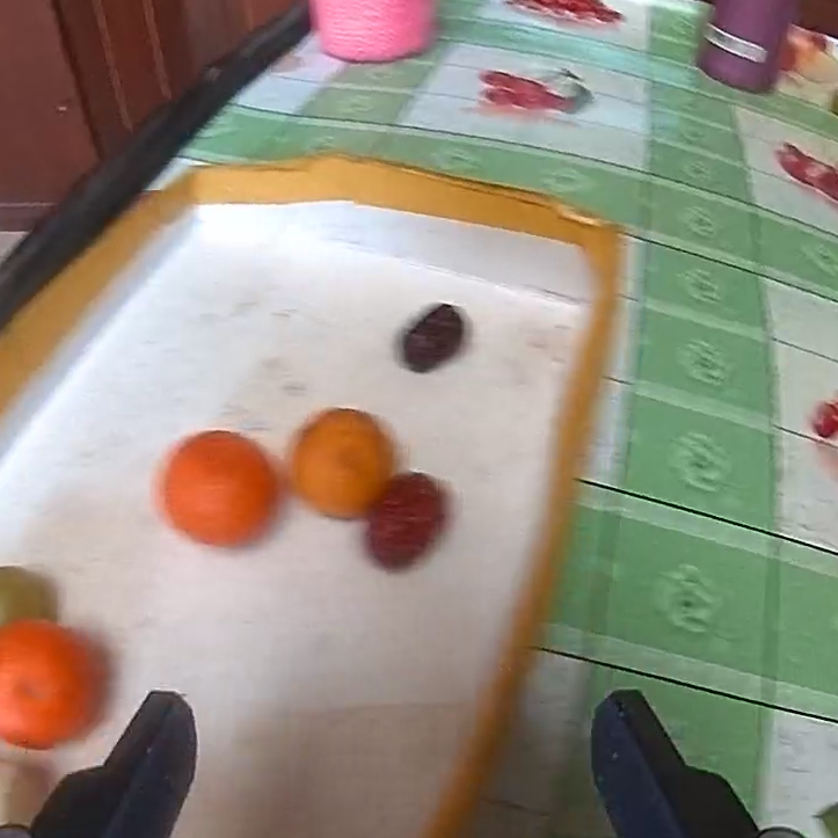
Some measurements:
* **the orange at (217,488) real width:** 3.4 centimetres
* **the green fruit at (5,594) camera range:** 18.4 centimetres
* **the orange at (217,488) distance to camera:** 19.1 centimetres
